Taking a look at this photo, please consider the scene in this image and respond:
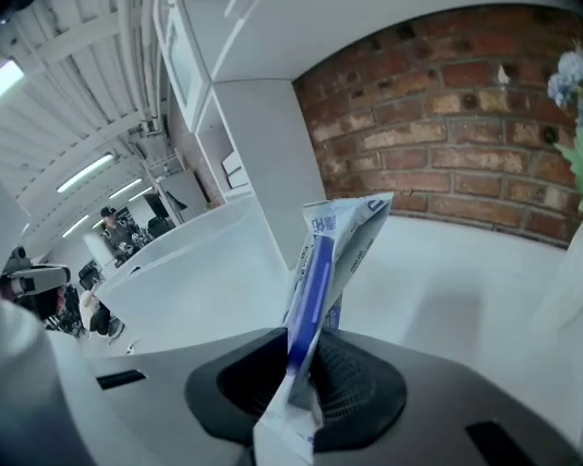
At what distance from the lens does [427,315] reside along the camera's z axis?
0.21 m

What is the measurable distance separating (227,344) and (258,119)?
1.432 ft

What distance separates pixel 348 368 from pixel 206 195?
2753 millimetres

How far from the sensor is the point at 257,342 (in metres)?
0.08

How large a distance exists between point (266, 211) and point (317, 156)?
1.053ft

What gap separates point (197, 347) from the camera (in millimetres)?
62

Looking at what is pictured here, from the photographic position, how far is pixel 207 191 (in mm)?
2285

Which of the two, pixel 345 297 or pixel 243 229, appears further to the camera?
pixel 243 229

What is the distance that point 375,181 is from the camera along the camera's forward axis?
450mm

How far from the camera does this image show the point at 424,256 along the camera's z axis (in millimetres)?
331

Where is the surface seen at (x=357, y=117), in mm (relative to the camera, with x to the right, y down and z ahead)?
(178, -323, 386)

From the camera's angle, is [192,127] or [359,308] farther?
[192,127]

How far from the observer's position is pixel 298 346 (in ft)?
0.29

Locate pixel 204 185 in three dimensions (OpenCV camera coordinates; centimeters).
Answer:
(-129.8, -71.9, 228.5)

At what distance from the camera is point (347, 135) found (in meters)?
0.44

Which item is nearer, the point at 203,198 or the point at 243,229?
the point at 243,229

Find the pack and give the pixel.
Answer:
(326, 261)

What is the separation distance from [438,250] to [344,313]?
279 mm
